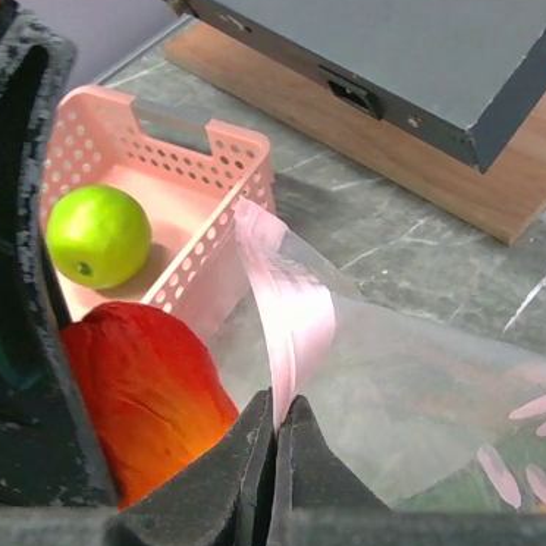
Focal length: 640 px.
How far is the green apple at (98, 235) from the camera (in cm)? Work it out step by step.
Actual size ≈ 7.7 cm
Endpoints: (82, 285), (114, 189)
Size in pixels = √((114 − 82)² + (285 − 189)²) = 101 px
Depth = focal length × actual size ÷ size in pixels = 640 × 7.7 ÷ 101 = 48.8 cm
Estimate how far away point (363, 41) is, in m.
0.28
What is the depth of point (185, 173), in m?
0.56
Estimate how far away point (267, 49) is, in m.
0.33
